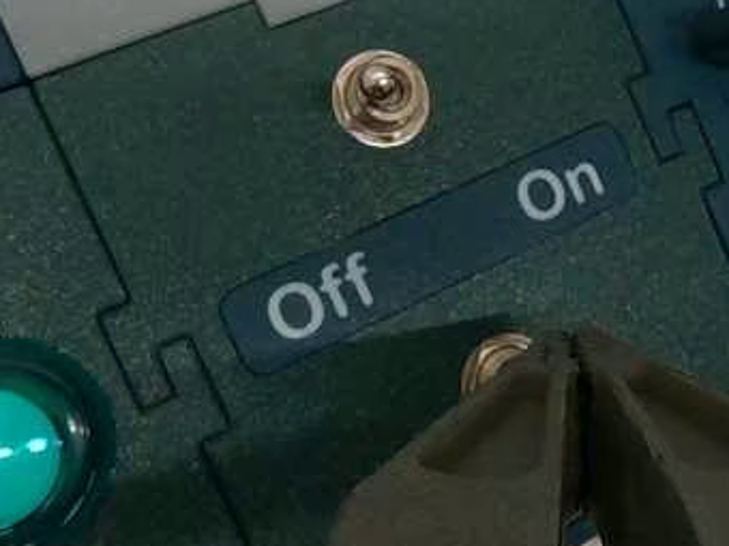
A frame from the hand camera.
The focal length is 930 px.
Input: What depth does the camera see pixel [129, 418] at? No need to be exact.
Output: 154 mm
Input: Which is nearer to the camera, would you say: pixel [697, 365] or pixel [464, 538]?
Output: Pixel [464, 538]
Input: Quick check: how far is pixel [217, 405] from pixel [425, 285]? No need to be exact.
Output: 39 mm
